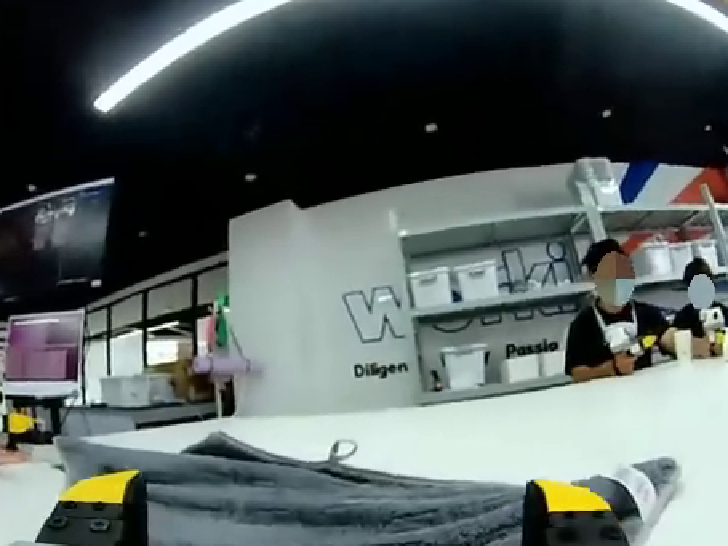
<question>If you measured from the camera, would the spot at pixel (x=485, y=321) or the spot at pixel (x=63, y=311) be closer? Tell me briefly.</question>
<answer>The closer one is the spot at pixel (x=63, y=311).</answer>
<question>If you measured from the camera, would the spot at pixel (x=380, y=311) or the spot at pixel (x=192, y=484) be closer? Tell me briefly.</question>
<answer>The closer one is the spot at pixel (x=192, y=484).</answer>
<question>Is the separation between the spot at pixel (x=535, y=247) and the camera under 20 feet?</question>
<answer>yes</answer>
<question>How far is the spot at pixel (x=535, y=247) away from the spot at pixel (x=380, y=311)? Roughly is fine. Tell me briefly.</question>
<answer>It comes to 5 feet.</answer>
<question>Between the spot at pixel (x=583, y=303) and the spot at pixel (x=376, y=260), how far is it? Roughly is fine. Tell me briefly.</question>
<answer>I get 6 feet.</answer>
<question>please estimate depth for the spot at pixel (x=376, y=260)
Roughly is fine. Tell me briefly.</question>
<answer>10 feet, roughly.</answer>
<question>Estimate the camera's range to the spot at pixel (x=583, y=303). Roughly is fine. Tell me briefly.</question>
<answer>It's roughly 8 feet from the lens.</answer>
